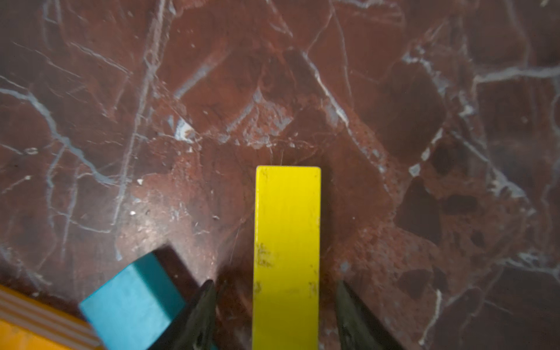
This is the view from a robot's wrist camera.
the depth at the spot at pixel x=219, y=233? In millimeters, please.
From the viewpoint of this photo, the spot at pixel x=219, y=233 is 101 mm away.
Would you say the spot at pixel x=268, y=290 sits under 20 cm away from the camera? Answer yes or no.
Yes.
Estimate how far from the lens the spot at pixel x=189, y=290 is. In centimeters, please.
From the viewpoint of this photo, the spot at pixel x=189, y=290 is 10.0 cm away.
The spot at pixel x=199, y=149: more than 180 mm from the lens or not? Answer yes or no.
No.
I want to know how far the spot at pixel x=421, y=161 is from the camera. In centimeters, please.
The spot at pixel x=421, y=161 has a depth from the camera of 10.2 cm.
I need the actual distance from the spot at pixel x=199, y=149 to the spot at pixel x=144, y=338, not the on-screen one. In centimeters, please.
The 3D distance between the spot at pixel x=199, y=149 and the spot at pixel x=144, y=338 comes to 8.1 cm.
